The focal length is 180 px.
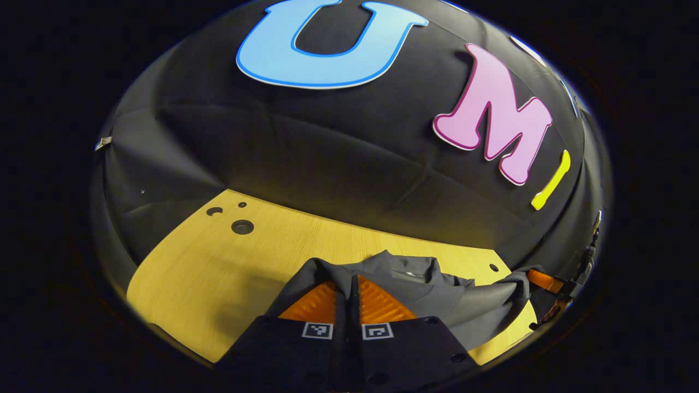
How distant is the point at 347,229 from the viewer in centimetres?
46.3

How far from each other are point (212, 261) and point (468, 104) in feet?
1.915

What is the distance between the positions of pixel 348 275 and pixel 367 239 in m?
0.322

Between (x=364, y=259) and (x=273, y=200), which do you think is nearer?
(x=364, y=259)

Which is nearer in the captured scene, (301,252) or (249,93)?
(249,93)

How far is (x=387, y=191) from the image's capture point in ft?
1.234

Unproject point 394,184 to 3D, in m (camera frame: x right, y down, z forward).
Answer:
(0.096, -0.039, 0.360)

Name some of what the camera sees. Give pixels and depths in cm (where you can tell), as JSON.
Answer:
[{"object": "yellow wooden table", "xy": [218, 257], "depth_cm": 25.0}, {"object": "grey collared garment", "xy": [415, 284]}]

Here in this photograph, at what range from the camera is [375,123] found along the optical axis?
273mm

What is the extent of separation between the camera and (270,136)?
0.974ft

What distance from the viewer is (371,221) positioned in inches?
17.89

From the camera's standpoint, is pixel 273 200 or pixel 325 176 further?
pixel 273 200

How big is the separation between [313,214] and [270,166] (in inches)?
7.35

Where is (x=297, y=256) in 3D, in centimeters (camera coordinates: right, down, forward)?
(-10.4, 13.0, 33.3)

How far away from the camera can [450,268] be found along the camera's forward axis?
0.408 metres

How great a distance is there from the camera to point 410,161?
0.318m

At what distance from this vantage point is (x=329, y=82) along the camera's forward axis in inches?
8.57

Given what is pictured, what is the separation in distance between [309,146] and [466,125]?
0.308 metres
